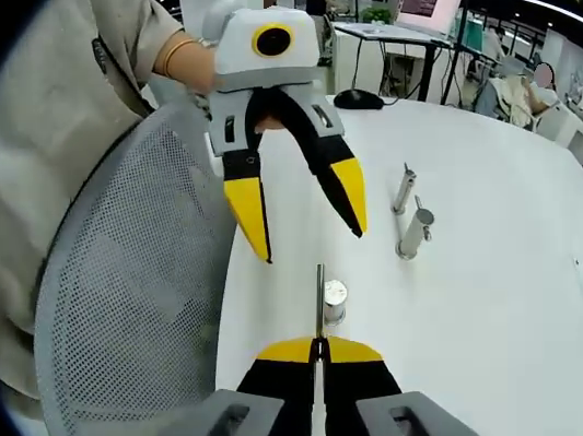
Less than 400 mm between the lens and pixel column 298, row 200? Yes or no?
yes
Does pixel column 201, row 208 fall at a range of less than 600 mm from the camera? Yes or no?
yes
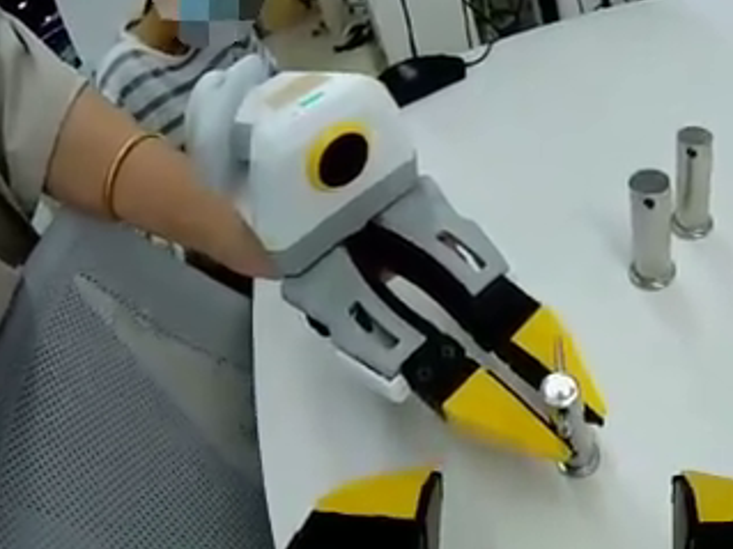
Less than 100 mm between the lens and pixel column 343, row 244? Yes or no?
no
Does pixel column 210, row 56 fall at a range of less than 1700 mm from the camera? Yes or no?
yes
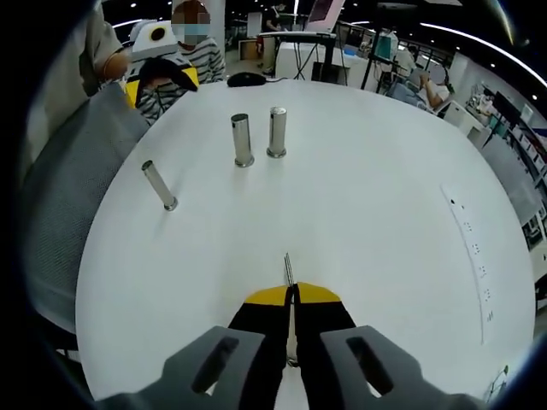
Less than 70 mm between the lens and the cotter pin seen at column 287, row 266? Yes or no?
no
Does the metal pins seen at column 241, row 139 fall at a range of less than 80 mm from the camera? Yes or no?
no
